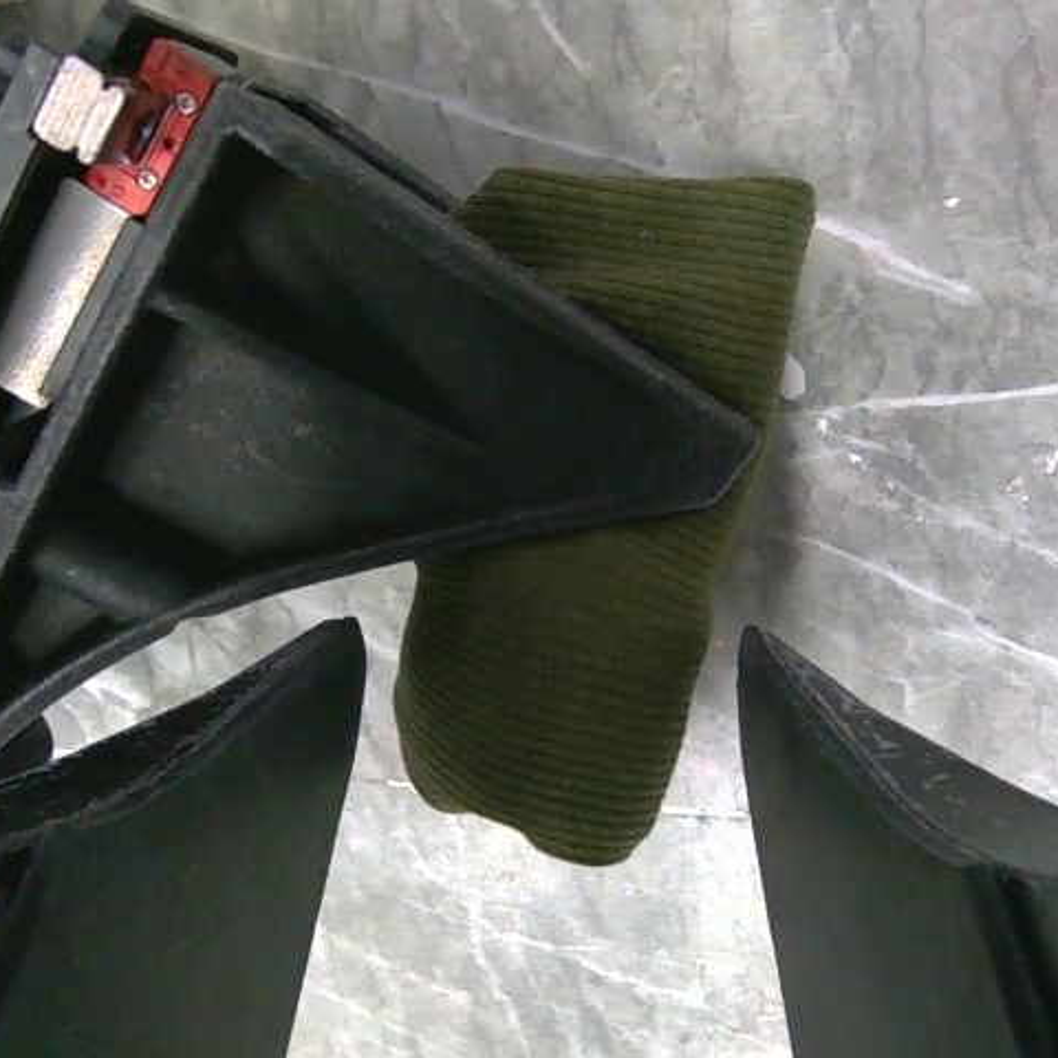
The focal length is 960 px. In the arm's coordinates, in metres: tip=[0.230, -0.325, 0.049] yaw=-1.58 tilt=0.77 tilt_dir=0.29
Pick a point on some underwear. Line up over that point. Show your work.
Underwear: pixel (596, 662)
Spot straight below the gripper: (549, 646)
Offset right in the image ≈ 0.009 m
Offset up in the image ≈ -0.001 m
Image right, in the arm's axes = (cos(yaw), sin(yaw)) = (cos(-1.58), sin(-1.58)) = (-0.009, -1.000)
Image up, in the arm's axes = (-sin(yaw), cos(yaw)) = (1.000, -0.009)
Move = offset right × image right + offset up × image up = 0.009 × (-0.009, -1.000) + (-0.001) × (1.000, -0.009) = (-0.001, -0.009) m
Target = tip + move = (0.230, -0.325) + (-0.001, -0.009) = (0.229, -0.334) m
Length of the move = √((-0.001)² + (-0.009)²) = 0.009 m
Lined up to begin with (within 0.02 m)? 0.009 < 0.02, so yes
